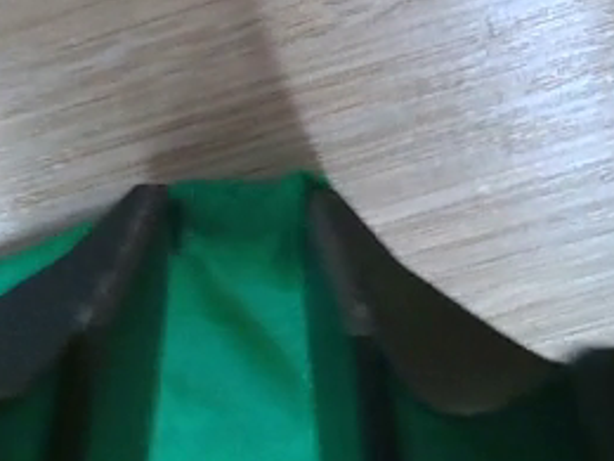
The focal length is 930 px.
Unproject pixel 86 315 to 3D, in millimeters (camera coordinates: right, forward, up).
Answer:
(-22, 92, -8)

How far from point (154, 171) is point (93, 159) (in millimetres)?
10

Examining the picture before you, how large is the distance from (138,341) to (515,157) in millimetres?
74

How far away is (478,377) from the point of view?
78 mm

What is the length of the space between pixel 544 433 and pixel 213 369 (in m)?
0.132

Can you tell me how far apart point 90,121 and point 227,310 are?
0.136 ft

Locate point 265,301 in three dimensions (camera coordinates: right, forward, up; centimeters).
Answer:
(-0.7, 16.4, -1.2)

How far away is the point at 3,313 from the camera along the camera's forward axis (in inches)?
3.64

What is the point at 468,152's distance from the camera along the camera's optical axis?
0.153m

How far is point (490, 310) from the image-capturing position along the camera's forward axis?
16.9 cm

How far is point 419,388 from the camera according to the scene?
7.2 cm

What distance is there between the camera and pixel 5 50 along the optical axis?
139 millimetres

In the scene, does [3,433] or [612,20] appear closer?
[3,433]

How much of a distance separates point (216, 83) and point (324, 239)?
3.7cm

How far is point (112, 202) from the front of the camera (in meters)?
0.153

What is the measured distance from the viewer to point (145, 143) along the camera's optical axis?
14.8 centimetres

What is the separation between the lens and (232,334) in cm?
16.7

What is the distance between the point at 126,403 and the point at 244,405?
2.96 inches

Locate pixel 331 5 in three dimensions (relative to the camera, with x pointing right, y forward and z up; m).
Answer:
(0.004, 0.139, 0.034)
